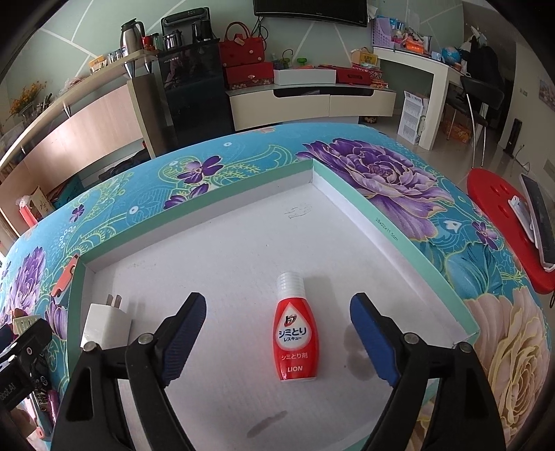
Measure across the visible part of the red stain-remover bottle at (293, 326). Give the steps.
Physical size ~ 2.6 cm
Endpoints: (273, 326), (316, 326)
Size in pixels = 316 - 273 = 43 px
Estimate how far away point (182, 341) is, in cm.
7.6
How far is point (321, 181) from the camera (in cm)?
22.3
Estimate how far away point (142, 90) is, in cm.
65.3
